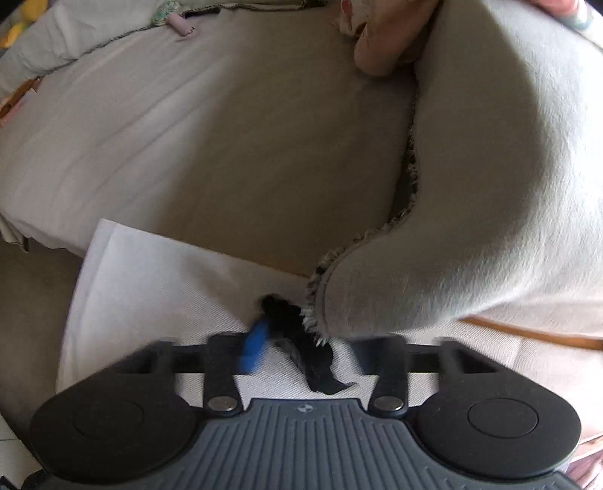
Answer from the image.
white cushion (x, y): (150, 286)
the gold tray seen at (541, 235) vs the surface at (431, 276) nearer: no gold tray in view
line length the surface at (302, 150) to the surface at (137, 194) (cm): 21.0
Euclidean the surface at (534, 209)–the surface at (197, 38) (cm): 59.9
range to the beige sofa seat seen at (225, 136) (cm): 30.6
